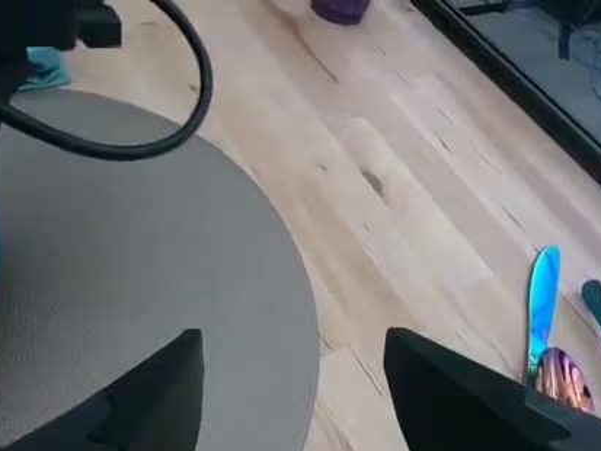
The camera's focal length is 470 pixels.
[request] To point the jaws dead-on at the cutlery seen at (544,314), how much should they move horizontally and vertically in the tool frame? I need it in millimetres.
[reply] 208 mm to the right, 101 mm down
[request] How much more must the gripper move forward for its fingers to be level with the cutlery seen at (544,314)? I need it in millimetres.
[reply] 218 mm
